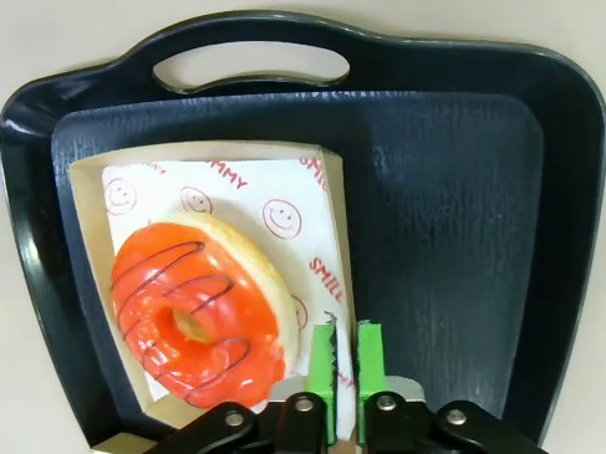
Query: What depth does the camera see the spot at (449, 97) at? (in inches) Tell me briefly.
Result: About 6.8 inches from the camera.
Query: What's the distance between the spot at (559, 294) and the spot at (449, 97)? (in inches) Tell me briefly.
Result: Best guess: 3.8 inches.
Query: Which is further off, the spot at (490, 69) or the spot at (461, 304)? Answer in a sentence.
Result: The spot at (461, 304) sits farther back.
